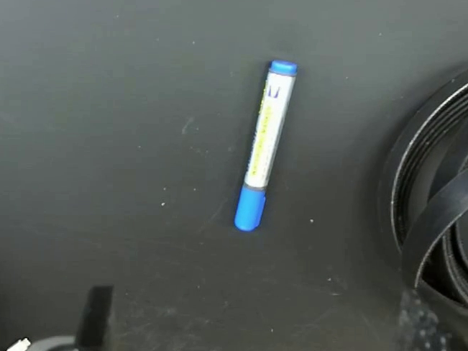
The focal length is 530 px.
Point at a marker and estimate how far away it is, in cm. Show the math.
Location: (264, 144)
Opposite edges: (245, 231), (284, 61)
Size in the image = sqrt((284 - 245)^2 + (231 - 61)^2) = 174 px
True size ≈ 13.4 cm
Distance from the camera = focal length * true size / size in the image = 530 * 13.4 / 174 = 40.8 cm
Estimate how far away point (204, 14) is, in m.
0.36
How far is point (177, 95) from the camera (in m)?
0.39
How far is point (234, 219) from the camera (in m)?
0.44
